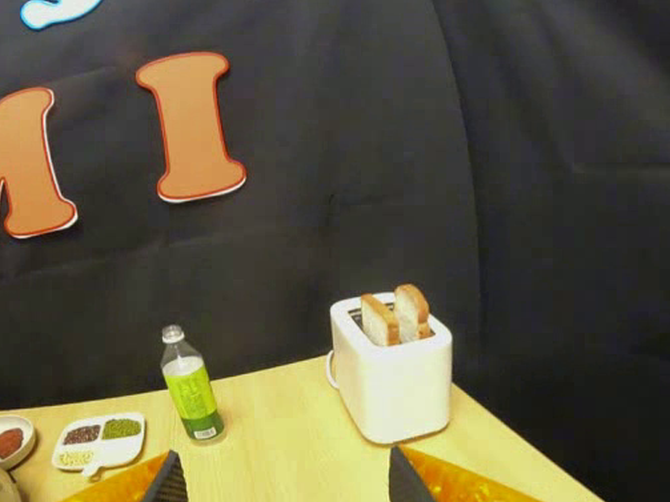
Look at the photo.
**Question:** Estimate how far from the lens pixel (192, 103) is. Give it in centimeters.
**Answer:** Around 72.4 cm

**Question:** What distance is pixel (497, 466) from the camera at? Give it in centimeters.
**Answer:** Around 43.2 cm

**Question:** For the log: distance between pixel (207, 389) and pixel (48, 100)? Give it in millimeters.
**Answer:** Around 667 mm

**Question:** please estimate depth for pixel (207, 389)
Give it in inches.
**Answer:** Around 22.6 in

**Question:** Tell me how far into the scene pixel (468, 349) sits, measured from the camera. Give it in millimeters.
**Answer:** Around 1017 mm

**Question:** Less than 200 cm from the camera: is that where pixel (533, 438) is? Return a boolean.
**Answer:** True

